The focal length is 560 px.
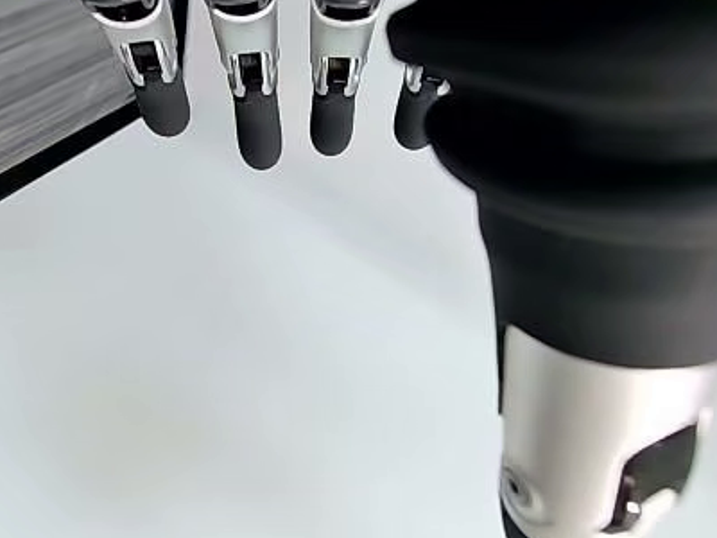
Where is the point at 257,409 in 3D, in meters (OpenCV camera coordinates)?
(-0.123, 0.169, 0.680)

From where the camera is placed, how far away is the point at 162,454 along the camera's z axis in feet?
2.079

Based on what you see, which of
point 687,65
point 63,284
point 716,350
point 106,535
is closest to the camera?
point 687,65

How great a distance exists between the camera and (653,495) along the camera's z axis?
3.41 inches

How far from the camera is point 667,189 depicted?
0.198 feet

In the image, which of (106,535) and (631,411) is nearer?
(631,411)

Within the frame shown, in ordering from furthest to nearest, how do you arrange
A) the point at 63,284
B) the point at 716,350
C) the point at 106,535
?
the point at 63,284 → the point at 106,535 → the point at 716,350

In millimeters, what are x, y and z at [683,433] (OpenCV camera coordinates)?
(44, 22, 82)

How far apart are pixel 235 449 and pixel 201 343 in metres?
0.141

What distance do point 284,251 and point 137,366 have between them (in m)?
0.256

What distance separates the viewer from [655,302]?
0.069 metres

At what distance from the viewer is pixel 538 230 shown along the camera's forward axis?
0.071m

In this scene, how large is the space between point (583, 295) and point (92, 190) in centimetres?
86.7

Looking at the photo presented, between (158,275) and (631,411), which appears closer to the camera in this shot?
(631,411)

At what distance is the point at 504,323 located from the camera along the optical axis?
3.39 inches

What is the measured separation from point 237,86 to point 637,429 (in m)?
0.136

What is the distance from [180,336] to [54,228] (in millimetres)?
252

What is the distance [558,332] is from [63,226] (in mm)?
828

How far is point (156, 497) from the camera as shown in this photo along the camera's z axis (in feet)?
2.004

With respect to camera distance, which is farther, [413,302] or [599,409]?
[413,302]

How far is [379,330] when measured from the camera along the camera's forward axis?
770mm

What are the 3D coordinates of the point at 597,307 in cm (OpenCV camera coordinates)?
(2.9, 0.5, 7.2)

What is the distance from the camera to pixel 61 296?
2.332ft
